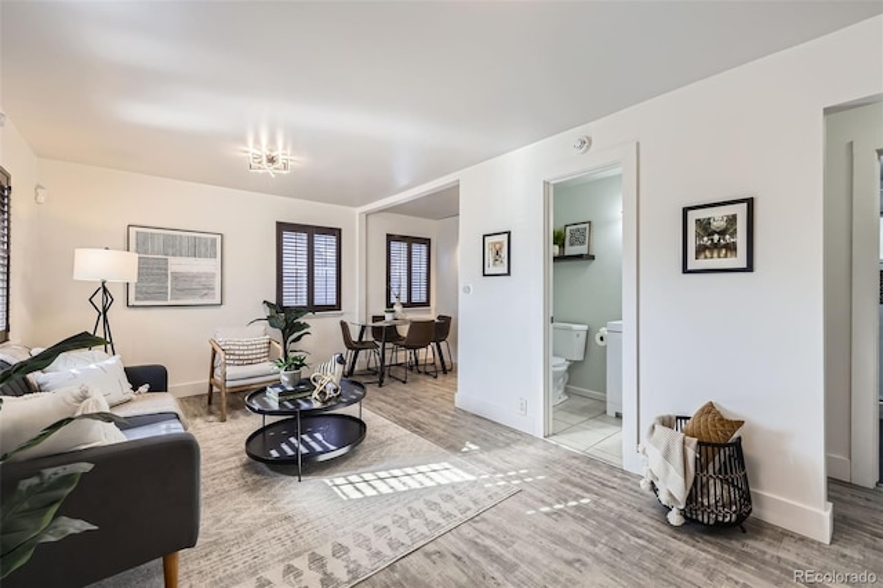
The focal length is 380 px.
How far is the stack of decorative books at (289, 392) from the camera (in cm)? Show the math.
Edge pixels: (265, 393), (313, 389)
True size ≈ 34.6 cm
Size in the image = sqrt((313 - 265)^2 + (393 - 389)^2) = 48 px
Distance from the camera = focal length * true size / size in the image = 380 * 34.6 / 48 = 273.9 cm
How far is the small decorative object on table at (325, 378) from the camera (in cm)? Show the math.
Edge pixels: (334, 354), (325, 402)
True size ≈ 35.4 cm
Size in the image = sqrt((334 - 325)^2 + (402 - 354)^2) = 49 px
Distance from the camera = focal length * true size / size in the image = 380 * 35.4 / 49 = 274.5 cm
